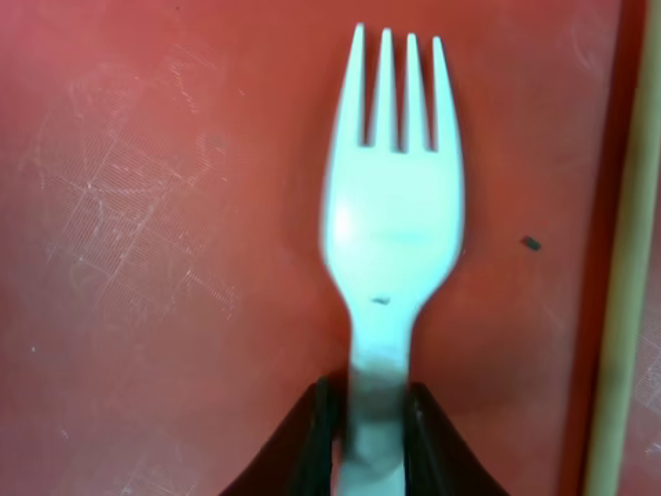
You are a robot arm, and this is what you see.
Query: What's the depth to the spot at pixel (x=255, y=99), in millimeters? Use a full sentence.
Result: The distance between the lens and the spot at pixel (x=255, y=99) is 90 millimeters.
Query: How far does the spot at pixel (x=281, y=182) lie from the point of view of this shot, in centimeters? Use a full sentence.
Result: The spot at pixel (x=281, y=182) appears at a camera distance of 9.3 centimeters.
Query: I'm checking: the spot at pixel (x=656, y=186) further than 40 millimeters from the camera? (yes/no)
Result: Yes.
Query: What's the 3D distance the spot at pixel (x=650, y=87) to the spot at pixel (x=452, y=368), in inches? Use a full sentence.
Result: The spot at pixel (x=650, y=87) and the spot at pixel (x=452, y=368) sit about 2.9 inches from each other.
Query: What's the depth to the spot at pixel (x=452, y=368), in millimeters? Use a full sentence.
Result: The spot at pixel (x=452, y=368) appears at a camera distance of 98 millimeters.
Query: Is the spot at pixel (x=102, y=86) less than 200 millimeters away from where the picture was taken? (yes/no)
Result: Yes.
